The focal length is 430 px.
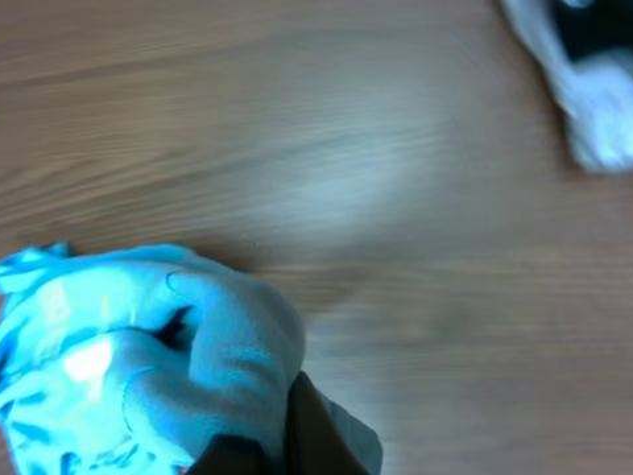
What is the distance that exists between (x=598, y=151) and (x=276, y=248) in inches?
10.11

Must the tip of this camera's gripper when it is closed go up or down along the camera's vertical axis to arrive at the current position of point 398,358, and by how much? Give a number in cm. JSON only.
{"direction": "down", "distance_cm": 7.4}

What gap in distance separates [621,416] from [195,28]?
1.658 ft

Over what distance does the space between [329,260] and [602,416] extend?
0.264 m

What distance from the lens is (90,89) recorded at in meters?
0.402

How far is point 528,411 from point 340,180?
0.259 metres

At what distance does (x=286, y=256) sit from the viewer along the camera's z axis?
397 millimetres

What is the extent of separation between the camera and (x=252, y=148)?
393mm

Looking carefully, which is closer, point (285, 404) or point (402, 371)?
point (285, 404)

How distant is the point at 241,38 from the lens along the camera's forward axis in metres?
0.388

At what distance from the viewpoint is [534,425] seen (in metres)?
0.388

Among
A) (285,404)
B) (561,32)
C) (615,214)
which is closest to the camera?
(285,404)

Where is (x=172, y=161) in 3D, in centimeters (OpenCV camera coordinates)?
(-13.9, -7.3, 40.0)

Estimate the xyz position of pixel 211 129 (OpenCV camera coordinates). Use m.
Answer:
(-0.099, -0.101, 0.395)

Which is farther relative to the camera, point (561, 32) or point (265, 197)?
point (265, 197)

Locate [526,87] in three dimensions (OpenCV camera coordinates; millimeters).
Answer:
(174, -125, 371)

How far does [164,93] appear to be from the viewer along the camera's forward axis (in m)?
0.396

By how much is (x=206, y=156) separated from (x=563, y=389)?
377 mm

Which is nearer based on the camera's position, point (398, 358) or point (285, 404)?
point (285, 404)

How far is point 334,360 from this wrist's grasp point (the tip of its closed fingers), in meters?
0.316

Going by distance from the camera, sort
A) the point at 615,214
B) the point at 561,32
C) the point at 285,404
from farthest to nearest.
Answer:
the point at 615,214, the point at 561,32, the point at 285,404

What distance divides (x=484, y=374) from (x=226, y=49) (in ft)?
1.226

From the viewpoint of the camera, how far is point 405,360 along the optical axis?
0.394m

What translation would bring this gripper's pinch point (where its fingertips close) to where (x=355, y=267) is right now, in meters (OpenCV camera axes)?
(0.043, -0.008, 0.298)

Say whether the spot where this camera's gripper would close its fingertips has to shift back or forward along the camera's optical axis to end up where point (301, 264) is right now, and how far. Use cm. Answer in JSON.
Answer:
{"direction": "forward", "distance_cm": 30.2}

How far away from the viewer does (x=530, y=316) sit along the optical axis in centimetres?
38.3

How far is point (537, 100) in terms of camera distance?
1.218ft
